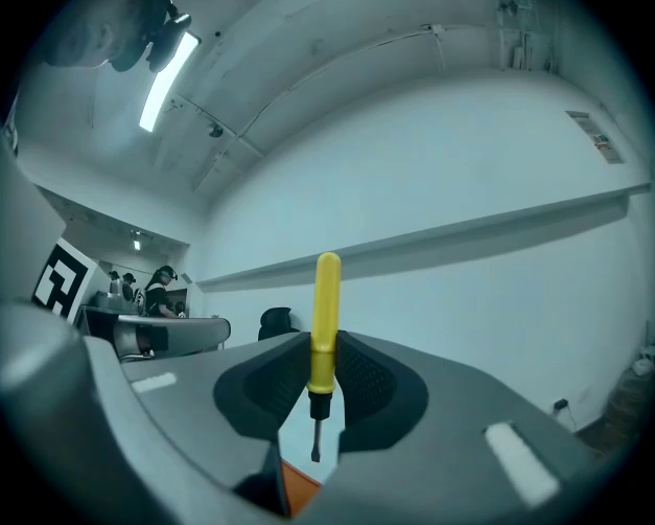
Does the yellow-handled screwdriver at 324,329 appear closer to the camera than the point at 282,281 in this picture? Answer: yes
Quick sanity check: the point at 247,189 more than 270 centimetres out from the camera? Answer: no
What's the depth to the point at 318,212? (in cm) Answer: Estimated at 105.9 centimetres.
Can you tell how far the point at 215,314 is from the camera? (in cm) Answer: 176.9 centimetres from the camera.
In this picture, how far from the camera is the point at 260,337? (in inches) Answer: Depth: 44.9 inches.
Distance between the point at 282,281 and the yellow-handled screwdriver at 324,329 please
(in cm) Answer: About 123.0 centimetres apart.
